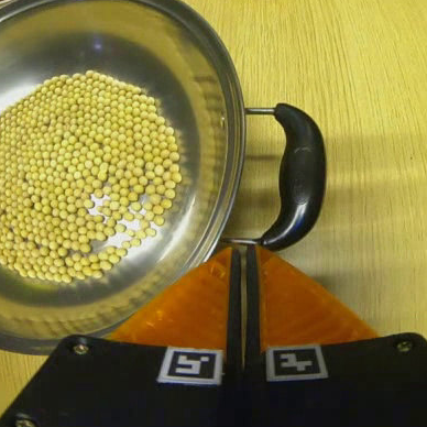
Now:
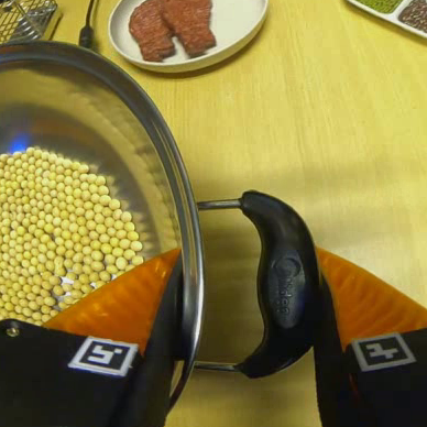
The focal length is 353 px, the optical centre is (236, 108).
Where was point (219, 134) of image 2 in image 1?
hidden
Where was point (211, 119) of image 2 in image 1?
hidden
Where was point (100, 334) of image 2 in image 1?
on the gripper
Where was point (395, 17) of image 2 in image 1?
out of view
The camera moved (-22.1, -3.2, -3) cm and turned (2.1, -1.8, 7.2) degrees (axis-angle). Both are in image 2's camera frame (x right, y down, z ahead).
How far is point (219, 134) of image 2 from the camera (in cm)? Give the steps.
Same point in image 1: hidden, so can't triangulate
Estimated depth ≈ 34.4 cm
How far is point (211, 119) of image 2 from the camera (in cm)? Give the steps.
Same point in image 1: hidden, so can't triangulate
Estimated depth ≈ 35.6 cm
